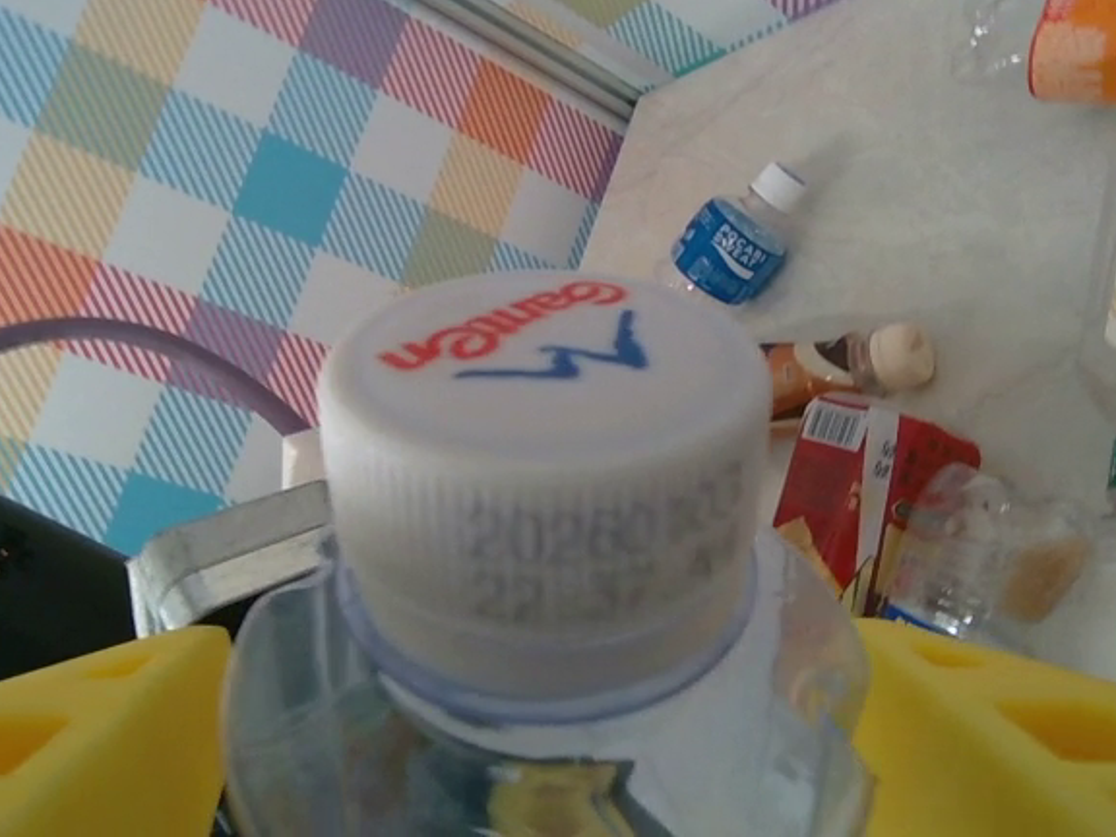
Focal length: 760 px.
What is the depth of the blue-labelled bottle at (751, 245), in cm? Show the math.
True size ≈ 6.4 cm
Opposite edges: (701, 209), (779, 266)
Size in pixels = sqrt((779 - 701)^2 + (266 - 209)^2) = 97 px
Depth = focal length * true size / size in pixels = 760 * 6.4 / 97 = 50.1 cm
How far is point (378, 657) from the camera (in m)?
0.075
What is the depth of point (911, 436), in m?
0.321
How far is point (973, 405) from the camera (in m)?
0.361
